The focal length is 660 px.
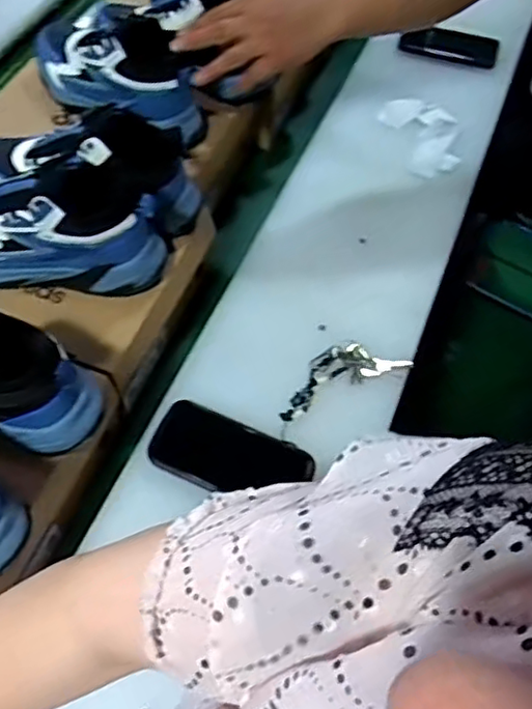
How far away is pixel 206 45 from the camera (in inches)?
29.06

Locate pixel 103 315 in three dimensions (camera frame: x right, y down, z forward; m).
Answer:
(-0.174, -0.042, 0.699)

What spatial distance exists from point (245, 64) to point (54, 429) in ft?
1.512

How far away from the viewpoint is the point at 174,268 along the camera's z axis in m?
0.746

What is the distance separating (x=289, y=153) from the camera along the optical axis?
1.008 metres

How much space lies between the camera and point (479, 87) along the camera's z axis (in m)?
1.054

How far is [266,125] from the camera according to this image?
99.3cm

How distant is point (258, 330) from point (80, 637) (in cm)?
50.6

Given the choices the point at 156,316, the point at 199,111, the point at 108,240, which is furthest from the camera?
the point at 199,111

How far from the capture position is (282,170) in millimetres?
984

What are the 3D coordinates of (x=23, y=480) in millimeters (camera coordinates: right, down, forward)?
(-220, 114, 592)

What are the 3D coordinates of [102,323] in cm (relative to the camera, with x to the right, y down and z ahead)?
(-17.5, -3.3, 69.7)

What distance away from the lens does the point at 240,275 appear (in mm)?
839

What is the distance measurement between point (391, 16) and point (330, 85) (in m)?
0.302

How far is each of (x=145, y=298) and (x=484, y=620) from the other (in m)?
0.580

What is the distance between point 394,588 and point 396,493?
2.8cm

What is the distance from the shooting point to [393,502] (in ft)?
0.683

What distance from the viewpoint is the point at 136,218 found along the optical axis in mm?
656

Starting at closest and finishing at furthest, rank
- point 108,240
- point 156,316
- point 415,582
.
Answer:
point 415,582 → point 108,240 → point 156,316

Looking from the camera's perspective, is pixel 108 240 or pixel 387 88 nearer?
pixel 108 240

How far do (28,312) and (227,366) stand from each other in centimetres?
22.4

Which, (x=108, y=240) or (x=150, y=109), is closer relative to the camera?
(x=108, y=240)

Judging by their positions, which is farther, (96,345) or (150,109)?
(150,109)
